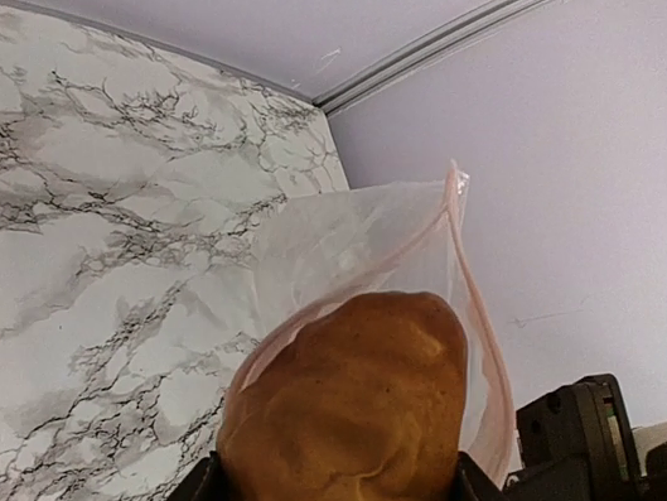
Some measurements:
Query: Please compare pixel (54, 430) and pixel (135, 232) and say which is nearer to the camera.
Result: Pixel (54, 430)
Query: camera to pixel (511, 332) distance pls
Give it in mm. Roughly is fine. Don't use digits.
Result: Five hundred eighty-seven millimetres
Query: Need depth of pixel (464, 136) from the camera. Give it in mm. Roughly is fine. Don't use digits.
Result: Six hundred sixteen millimetres
Query: Work out how far pixel (54, 430) is from pixel (511, 332). Give it in mm. Roughly is fine. Don't use digits.
Result: Five hundred seventy-eight millimetres
